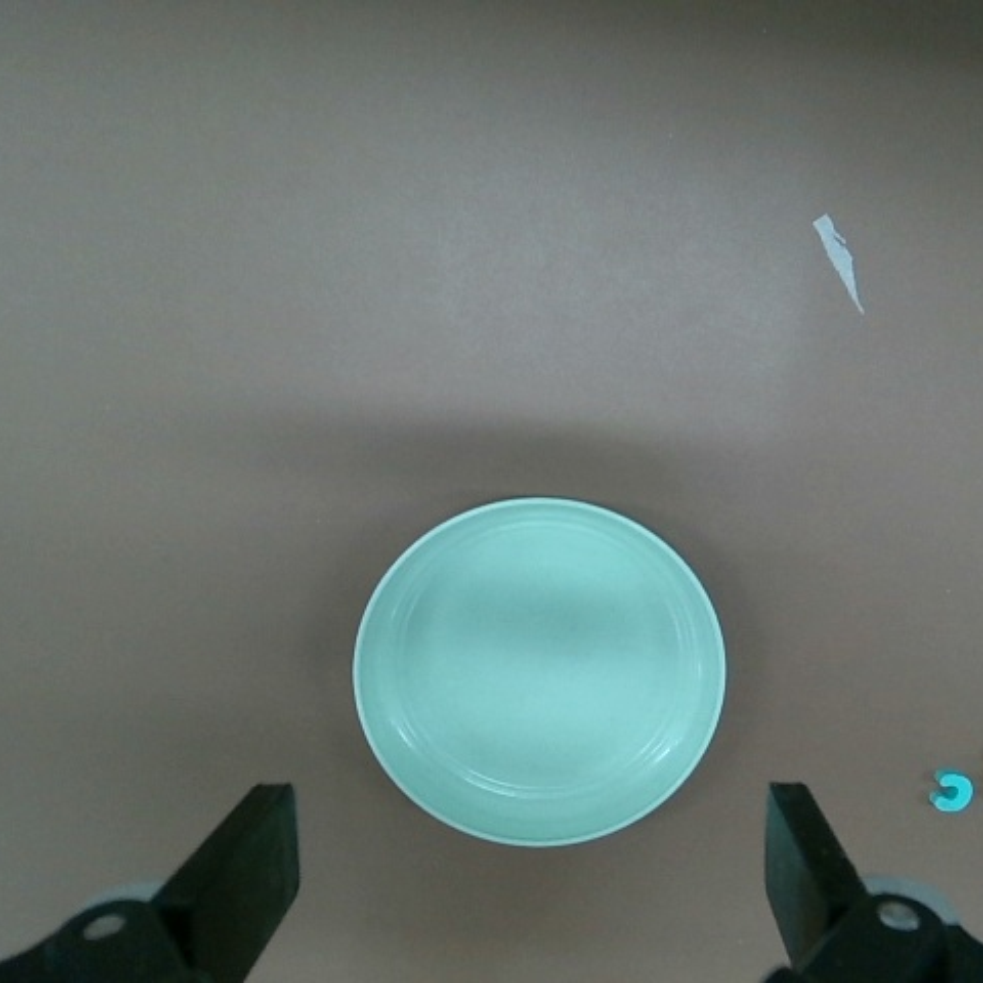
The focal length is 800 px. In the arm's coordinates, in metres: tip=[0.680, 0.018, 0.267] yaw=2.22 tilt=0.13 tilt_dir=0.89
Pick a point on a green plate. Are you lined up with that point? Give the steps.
Green plate: pixel (539, 650)
Where the gripper would land: (549, 517)
Error right in the picture: about -0.008 m
Error up in the picture: about -0.079 m
Picture right, in the arm's axes = (cos(yaw), sin(yaw)) = (cos(2.22), sin(2.22)) = (-0.605, 0.797)
Picture up, in the arm's axes = (-sin(yaw), cos(yaw)) = (-0.797, -0.605)
Move = error right * picture right + error up * picture up = -0.008 * (-0.605, 0.797) + (-0.079) * (-0.797, -0.605) = (0.068, 0.041) m
Goal = tip + move = (0.680, 0.018) + (0.068, 0.041) = (0.748, 0.059) m
Length of the move = sqrt(0.068^2 + 0.041^2) = 0.079 m
Lined up (within 0.02 m)? 0.079 >= 0.02, so no
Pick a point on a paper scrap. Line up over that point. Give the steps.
Paper scrap: pixel (834, 244)
Where the gripper would land: (549, 517)
Error right in the picture: about 0.153 m
Error up in the picture: about 0.137 m
Picture right, in the arm's axes = (cos(yaw), sin(yaw)) = (cos(2.22), sin(2.22)) = (-0.605, 0.797)
Picture up, in the arm's axes = (-sin(yaw), cos(yaw)) = (-0.797, -0.605)
Move = error right * picture right + error up * picture up = 0.153 * (-0.605, 0.797) + 0.137 * (-0.797, -0.605) = (-0.202, 0.039) m
Goal = tip + move = (0.680, 0.018) + (-0.202, 0.039) = (0.478, 0.057) m
Length of the move = sqrt((-0.202)^2 + 0.039^2) = 0.206 m
Lined up already (within 0.02 m)? 0.206 >= 0.02, so no
